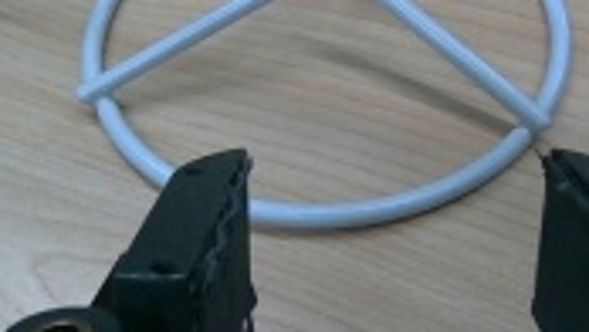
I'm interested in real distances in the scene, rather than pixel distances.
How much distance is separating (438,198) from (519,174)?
0.073ft

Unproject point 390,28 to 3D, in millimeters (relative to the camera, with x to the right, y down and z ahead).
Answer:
(28, -39, 209)

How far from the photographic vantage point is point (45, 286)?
6.73 inches

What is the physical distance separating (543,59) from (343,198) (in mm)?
69

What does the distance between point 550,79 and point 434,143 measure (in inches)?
1.39

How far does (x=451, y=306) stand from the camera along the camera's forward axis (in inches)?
6.20

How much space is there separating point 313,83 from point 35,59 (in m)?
0.08

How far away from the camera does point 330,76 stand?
20.0 cm

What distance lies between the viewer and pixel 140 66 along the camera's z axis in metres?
0.19

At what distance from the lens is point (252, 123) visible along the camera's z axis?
0.19m

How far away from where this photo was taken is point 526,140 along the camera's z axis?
17.6 cm

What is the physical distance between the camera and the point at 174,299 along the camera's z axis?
0.07 meters

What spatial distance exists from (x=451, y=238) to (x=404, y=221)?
12 mm

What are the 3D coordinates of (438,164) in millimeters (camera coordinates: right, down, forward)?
(36, 0, 180)

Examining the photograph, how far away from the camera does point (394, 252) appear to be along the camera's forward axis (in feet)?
0.55

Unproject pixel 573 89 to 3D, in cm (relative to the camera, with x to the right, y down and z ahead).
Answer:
(7.3, -2.0, 18.9)

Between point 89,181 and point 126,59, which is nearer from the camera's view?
point 89,181

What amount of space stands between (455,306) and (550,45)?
0.274ft

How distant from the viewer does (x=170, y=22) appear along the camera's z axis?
0.22 metres
